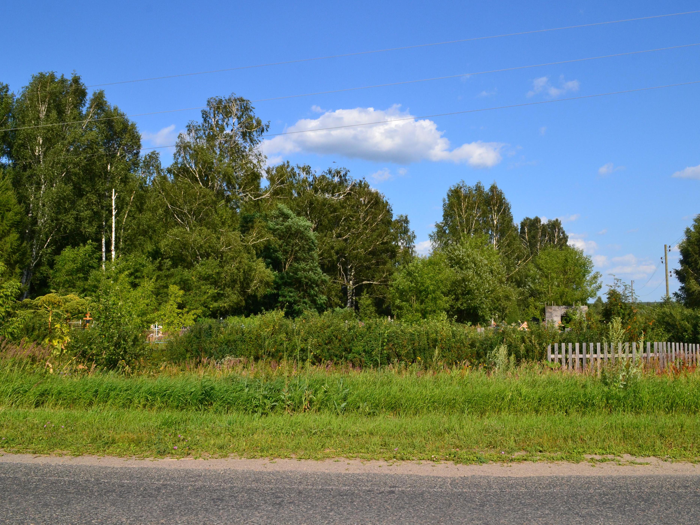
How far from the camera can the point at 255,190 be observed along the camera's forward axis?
152 feet

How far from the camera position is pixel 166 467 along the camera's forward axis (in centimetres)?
588

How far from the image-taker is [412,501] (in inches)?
187

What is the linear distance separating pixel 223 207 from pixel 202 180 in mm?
2946

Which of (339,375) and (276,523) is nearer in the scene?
(276,523)

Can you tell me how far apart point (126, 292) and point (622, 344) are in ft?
75.1

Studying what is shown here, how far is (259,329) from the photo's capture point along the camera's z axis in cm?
1386

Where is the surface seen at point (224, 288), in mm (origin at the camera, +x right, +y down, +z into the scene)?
(-8899, 1836, 39018)

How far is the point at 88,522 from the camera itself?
4.39 m

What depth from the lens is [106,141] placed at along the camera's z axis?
148 ft

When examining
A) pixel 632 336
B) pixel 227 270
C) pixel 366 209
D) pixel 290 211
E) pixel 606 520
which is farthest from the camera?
pixel 366 209

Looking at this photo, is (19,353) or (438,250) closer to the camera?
(19,353)

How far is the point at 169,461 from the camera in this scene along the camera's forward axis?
6.12 meters

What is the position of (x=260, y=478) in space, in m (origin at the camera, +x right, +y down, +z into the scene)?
(-0.90, 2.16, 5.47)

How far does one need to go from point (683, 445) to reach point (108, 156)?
149 feet

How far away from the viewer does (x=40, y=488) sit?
17.3ft

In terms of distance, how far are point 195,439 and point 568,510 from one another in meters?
4.39

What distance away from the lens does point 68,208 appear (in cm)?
4027

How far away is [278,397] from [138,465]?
9.39 ft

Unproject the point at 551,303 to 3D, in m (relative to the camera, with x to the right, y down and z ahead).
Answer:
(21.37, 4.39, 56.51)

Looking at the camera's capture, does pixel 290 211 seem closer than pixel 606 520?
No

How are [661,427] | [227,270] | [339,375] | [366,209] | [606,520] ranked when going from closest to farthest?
[606,520]
[661,427]
[339,375]
[227,270]
[366,209]

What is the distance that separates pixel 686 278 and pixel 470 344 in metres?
54.0
